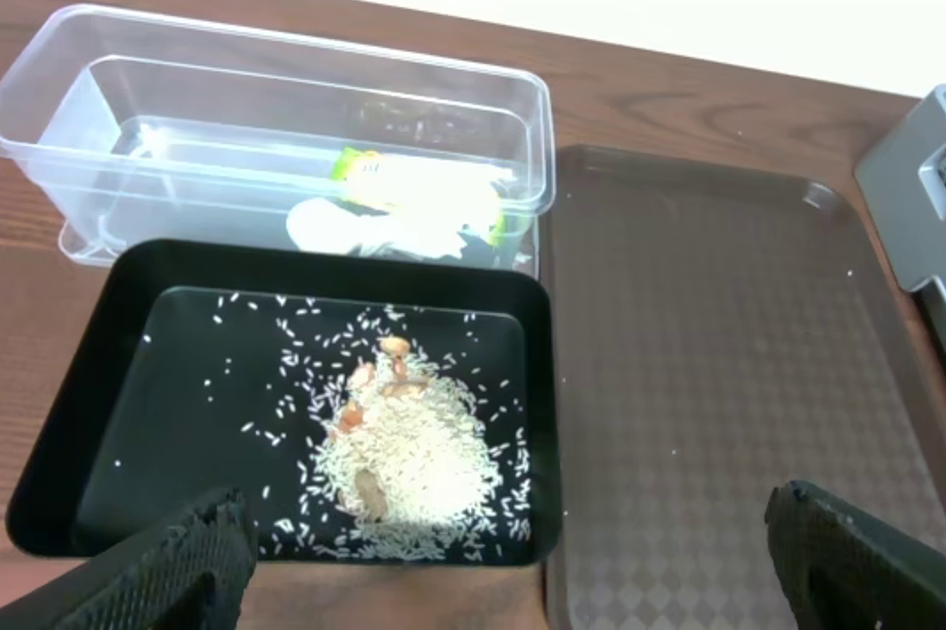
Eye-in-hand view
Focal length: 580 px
the brown serving tray located at [742, 387] along-axis distance ahead of gripper: 0.286 metres.
distance, fingertips to the black tray located at [141, 442]: 0.321 metres.
sideways offset of the brown serving tray located at [742, 387] from fingertips: Right 0.173 metres.
